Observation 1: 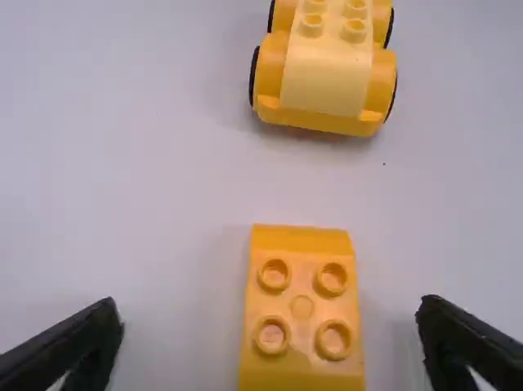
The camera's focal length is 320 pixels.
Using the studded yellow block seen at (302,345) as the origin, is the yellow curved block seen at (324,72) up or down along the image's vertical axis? up
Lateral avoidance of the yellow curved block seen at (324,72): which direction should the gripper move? left
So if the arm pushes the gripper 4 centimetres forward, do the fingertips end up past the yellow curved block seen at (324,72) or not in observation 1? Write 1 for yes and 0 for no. 0
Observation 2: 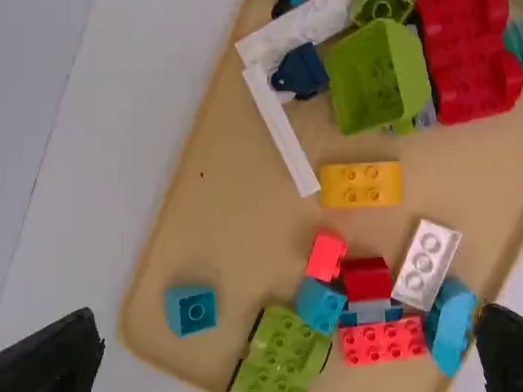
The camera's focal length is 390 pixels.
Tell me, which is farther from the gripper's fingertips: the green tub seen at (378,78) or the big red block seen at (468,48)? big red block
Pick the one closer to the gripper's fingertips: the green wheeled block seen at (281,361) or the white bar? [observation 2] white bar
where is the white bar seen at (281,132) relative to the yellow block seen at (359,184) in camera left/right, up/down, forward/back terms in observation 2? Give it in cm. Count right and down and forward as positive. [-5.7, -3.6, -1.7]
